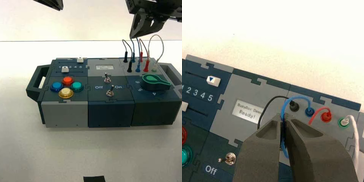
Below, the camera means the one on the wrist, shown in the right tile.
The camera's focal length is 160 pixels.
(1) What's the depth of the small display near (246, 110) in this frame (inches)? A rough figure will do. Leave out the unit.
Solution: 10
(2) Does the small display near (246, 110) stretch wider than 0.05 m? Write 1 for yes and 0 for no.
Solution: 0
